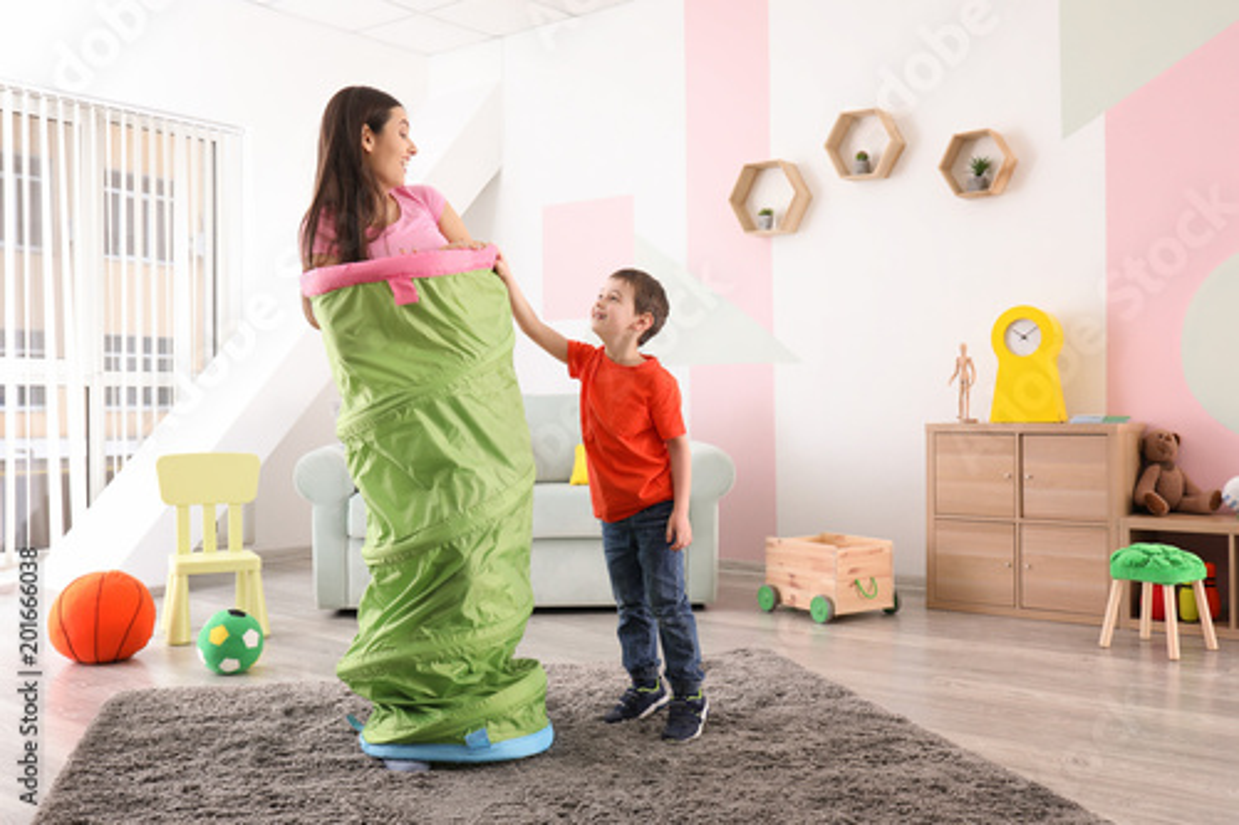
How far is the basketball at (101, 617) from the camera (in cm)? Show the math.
Endpoints: (47, 618), (155, 618)
Actual span: about 31.8 cm
Span in the image = 155 - 47 = 108 px
Focal length: about 1110 px
Depth = focal length * actual span / span in the image = 1110 * 31.8 / 108 = 326.8 cm
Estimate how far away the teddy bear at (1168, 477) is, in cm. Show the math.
Endpoints: (1132, 492), (1220, 492)
Actual span: about 29.8 cm
Span in the image = 1220 - 1132 = 88 px
Depth = focal length * actual span / span in the image = 1110 * 29.8 / 88 = 375.9 cm
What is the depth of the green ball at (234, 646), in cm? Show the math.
Endpoints: (196, 642), (264, 642)
Actual span: about 19.0 cm
Span in the image = 264 - 196 = 68 px
Depth = focal length * actual span / span in the image = 1110 * 19.0 / 68 = 310.1 cm
